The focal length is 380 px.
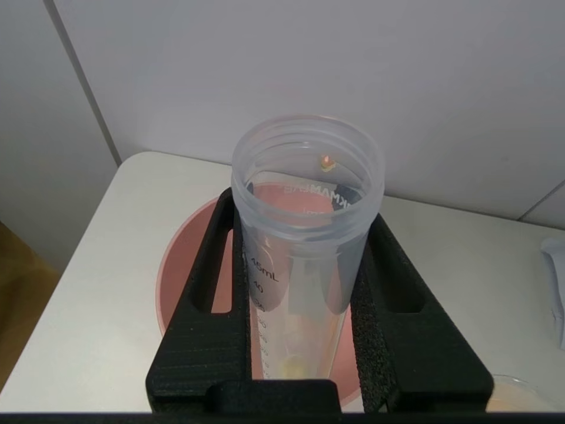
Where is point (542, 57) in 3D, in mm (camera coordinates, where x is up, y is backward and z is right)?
(93, -234, 156)

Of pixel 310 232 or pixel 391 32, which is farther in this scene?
pixel 391 32

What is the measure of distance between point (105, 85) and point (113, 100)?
0.053 feet

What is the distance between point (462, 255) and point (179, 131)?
0.28 metres

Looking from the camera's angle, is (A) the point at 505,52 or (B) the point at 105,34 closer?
(A) the point at 505,52

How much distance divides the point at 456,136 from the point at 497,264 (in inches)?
5.00

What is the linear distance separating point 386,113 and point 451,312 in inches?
6.70

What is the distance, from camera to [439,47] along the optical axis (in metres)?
0.24

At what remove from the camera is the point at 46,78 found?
31.4cm

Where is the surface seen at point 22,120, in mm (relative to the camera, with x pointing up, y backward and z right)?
(97, -385, -276)

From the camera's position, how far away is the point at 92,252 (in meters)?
0.32

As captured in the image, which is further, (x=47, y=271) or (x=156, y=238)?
(x=47, y=271)

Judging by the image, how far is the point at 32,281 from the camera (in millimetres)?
1050

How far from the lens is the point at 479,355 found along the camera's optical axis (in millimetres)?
302

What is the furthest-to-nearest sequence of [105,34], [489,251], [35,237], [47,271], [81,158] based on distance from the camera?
[47,271] → [35,237] → [81,158] → [489,251] → [105,34]

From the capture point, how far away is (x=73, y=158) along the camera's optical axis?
42.4 cm

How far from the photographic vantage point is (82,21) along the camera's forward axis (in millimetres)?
256

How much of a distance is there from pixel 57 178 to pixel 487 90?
49.5cm

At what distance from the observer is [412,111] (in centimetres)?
28.3

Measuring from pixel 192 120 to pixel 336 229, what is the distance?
267mm

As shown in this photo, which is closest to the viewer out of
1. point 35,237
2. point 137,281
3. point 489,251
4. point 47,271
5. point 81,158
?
point 137,281

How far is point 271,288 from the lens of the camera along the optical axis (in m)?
0.10

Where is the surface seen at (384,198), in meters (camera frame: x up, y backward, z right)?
(0.013, -0.370, 0.098)
